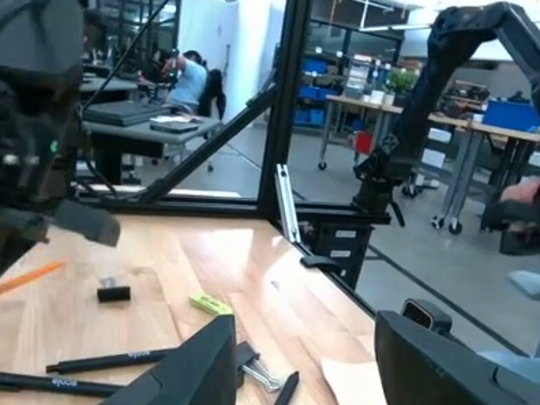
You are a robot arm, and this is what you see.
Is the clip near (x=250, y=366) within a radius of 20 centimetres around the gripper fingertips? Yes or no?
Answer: No.
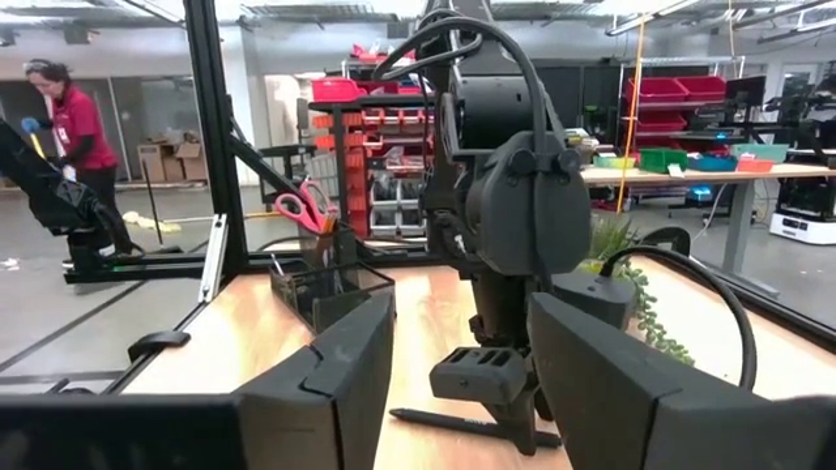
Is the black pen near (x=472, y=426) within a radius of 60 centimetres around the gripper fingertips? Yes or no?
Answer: Yes.
